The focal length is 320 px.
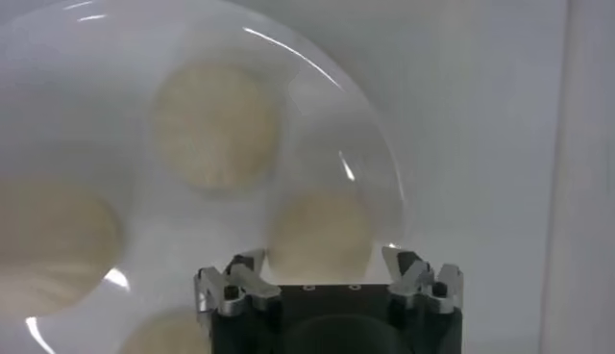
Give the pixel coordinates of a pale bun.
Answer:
[320,234]

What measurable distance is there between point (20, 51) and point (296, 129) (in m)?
0.163

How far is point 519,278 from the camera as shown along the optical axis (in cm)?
32.0

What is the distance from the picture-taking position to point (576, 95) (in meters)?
0.320

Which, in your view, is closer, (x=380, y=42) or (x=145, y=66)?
(x=145, y=66)

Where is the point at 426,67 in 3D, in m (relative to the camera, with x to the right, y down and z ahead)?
(0.101, -0.100, 0.273)

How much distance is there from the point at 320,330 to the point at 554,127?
1.095 ft

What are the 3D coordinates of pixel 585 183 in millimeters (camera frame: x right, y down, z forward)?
(275, 0, 312)

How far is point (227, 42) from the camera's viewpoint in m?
0.203

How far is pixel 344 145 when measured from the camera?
0.238 m

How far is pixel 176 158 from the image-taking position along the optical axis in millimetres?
214

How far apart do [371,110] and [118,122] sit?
0.172m

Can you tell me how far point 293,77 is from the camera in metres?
0.218

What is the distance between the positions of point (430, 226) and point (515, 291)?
0.131 meters

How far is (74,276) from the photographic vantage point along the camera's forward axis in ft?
0.640

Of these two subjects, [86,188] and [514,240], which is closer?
[86,188]

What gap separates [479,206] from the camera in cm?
29.9

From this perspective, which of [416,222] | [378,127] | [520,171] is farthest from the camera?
[520,171]
